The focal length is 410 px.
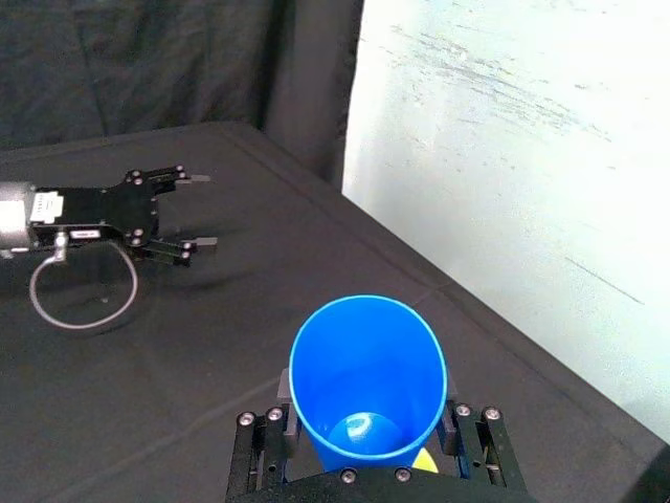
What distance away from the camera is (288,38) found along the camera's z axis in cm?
79.8

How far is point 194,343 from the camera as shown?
1.311 feet

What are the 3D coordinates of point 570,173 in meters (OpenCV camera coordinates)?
(0.346, -0.127, 0.614)

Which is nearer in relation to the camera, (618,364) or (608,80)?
(608,80)

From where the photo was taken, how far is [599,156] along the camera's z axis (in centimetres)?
57.4

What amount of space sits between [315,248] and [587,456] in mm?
355

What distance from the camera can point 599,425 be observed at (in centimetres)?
37.1

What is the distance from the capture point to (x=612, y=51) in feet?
1.725

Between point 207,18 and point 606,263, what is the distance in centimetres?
75.2

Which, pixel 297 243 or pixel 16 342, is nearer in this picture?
pixel 16 342

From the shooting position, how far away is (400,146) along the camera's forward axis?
0.894 metres

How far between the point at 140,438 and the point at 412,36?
0.786 m

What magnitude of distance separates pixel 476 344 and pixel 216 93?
0.655 m

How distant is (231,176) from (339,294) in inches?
12.06

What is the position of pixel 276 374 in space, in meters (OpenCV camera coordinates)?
(-0.058, 0.108, 0.381)

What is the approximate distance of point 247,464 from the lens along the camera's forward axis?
14.1 cm

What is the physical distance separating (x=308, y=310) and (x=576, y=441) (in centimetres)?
27.8

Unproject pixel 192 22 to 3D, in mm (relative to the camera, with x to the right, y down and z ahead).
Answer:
(-248, -397, 688)

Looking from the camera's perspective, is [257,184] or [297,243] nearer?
[297,243]

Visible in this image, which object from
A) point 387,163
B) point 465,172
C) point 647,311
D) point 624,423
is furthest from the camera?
point 387,163

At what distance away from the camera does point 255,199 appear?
612 millimetres

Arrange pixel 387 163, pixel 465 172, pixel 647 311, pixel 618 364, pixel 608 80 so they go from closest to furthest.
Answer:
pixel 608 80 → pixel 647 311 → pixel 618 364 → pixel 465 172 → pixel 387 163

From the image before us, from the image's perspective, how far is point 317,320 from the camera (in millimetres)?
171
